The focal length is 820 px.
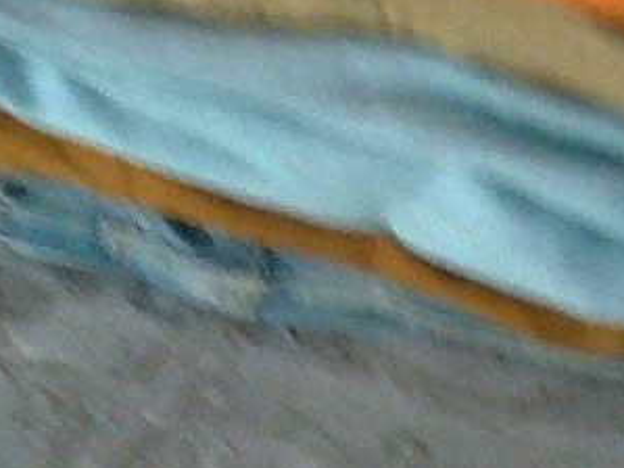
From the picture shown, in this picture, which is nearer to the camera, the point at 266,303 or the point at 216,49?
the point at 216,49

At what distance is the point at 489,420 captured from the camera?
0.271 metres

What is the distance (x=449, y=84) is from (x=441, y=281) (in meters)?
0.067

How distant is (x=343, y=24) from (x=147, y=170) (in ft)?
0.248

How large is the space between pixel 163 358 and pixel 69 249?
54 mm

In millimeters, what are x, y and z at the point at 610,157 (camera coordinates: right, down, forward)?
(86, -22, 237)

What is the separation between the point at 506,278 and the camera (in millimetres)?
251

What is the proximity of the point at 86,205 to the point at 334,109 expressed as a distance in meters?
0.103

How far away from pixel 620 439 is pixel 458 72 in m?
0.136

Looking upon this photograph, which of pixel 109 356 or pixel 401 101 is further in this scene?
pixel 109 356

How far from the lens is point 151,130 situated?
0.245 metres

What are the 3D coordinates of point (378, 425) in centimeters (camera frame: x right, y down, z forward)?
(2.2, 6.4, 26.8)

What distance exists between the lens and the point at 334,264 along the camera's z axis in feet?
0.897

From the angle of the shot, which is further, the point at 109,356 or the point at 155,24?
the point at 109,356

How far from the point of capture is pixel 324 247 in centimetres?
26.7

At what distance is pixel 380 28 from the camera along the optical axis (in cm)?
22.6

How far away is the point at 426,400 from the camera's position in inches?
10.84

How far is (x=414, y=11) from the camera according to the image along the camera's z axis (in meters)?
0.220

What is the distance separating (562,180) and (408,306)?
7.1 cm

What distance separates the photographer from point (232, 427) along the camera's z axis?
0.265m

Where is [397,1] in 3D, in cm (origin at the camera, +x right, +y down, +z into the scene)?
(2.2, -6.0, 21.9)
